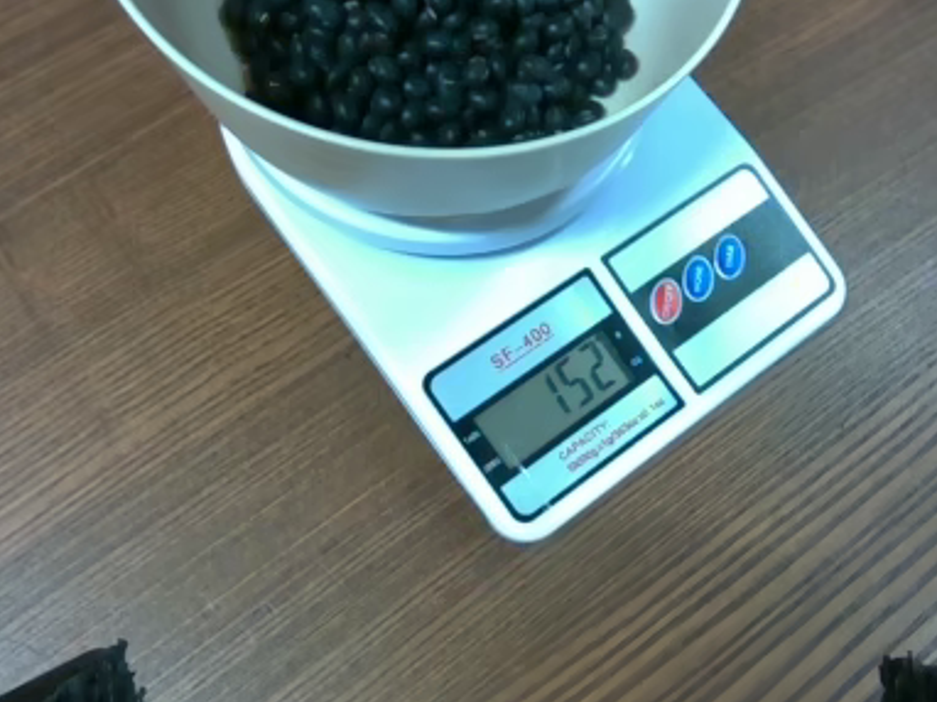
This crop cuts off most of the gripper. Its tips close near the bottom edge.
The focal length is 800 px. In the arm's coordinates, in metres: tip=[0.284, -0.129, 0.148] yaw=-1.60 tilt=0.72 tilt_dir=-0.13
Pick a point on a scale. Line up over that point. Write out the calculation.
Scale: at (724, 293)
Where the gripper would land: (480, 656)
Offset right in the picture ≈ 0.080 m
Offset up in the picture ≈ 0.118 m
Picture right, in the arm's axes = (cos(yaw), sin(yaw)) = (cos(-1.60), sin(-1.60)) = (-0.029, -1.000)
Picture up, in the arm's axes = (-sin(yaw), cos(yaw)) = (1.000, -0.029)
Move = offset right × picture right + offset up × picture up = 0.080 × (-0.029, -1.000) + 0.118 × (1.000, -0.029) = (0.116, -0.083) m
Target = tip + move = (0.284, -0.129) + (0.116, -0.083) = (0.400, -0.212) m
Distance to move = √(0.116² + (-0.083)²) = 0.143 m
Lined up before moving (within 0.02 m)? 0.143 ≥ 0.02, so no
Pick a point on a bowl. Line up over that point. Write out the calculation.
Bowl: at (452, 173)
Where the gripper would land: (480, 656)
Offset right in the picture ≈ -0.011 m
Offset up in the picture ≈ 0.106 m
Picture right, in the arm's axes = (cos(yaw), sin(yaw)) = (cos(-1.60), sin(-1.60)) = (-0.029, -1.000)
Picture up, in the arm's axes = (-sin(yaw), cos(yaw)) = (1.000, -0.029)
Move = offset right × picture right + offset up × picture up = -0.011 × (-0.029, -1.000) + 0.106 × (1.000, -0.029) = (0.106, 0.008) m
Target = tip + move = (0.284, -0.129) + (0.106, 0.008) = (0.390, -0.121) m
Distance to move = √(0.106² + 0.008²) = 0.106 m
Lined up before moving (within 0.02 m)? 0.106 ≥ 0.02, so no
